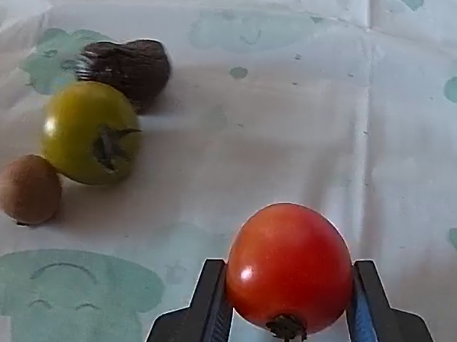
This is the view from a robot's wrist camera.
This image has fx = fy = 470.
If y increases upward from the bottom of the image, is the y of the red tomato located at [288, 264] minus the y of the small brown round fruit located at [29, 185] positive or negative? Format: JSON
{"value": "negative"}

Shifting my gaze from the small brown round fruit located at [29, 185] to the red tomato located at [288, 264] in this shot, do my eyes move left or right? Format: JSON
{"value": "right"}

After a 180-degree roll of the camera about its lens axis, is the small brown round fruit located at [29, 185] pictured to the left or right of the red tomato located at [288, 264]? Format: JSON
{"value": "right"}

